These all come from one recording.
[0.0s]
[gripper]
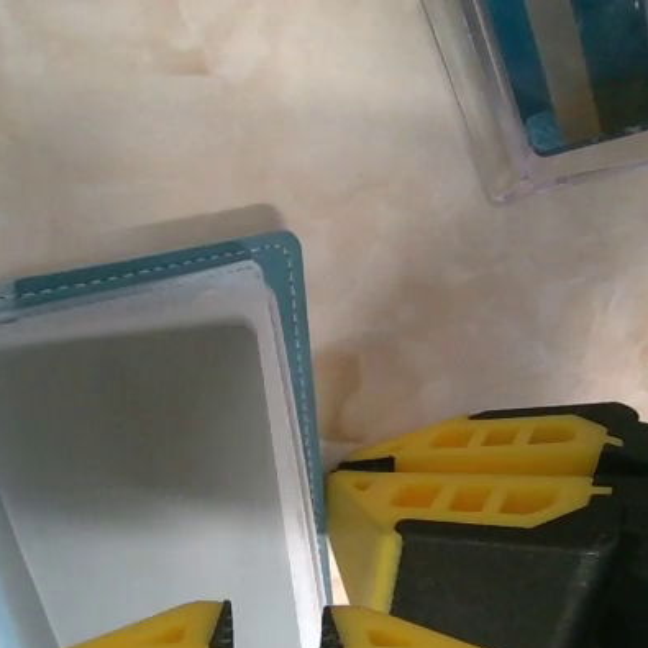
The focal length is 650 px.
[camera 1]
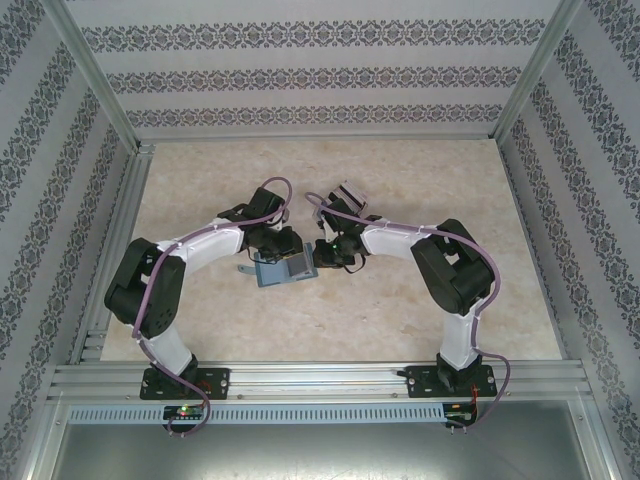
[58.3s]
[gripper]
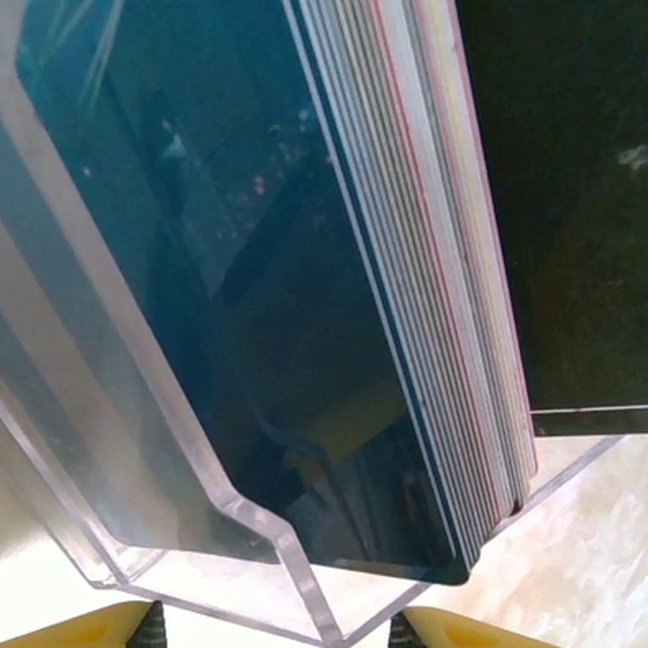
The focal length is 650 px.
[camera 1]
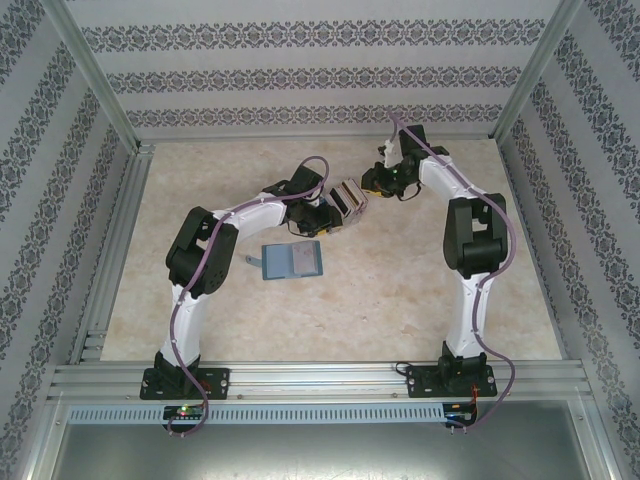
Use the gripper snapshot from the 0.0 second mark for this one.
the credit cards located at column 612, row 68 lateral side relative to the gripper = right
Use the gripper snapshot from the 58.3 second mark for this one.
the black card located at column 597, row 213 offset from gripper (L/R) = 3.3 cm right
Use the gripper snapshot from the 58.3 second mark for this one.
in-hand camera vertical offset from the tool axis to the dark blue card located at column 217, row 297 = 5.4 cm up
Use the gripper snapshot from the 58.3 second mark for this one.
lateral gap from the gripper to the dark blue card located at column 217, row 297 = 0.6 cm left
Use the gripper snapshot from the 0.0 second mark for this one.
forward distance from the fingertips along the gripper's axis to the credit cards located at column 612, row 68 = 8.7 cm
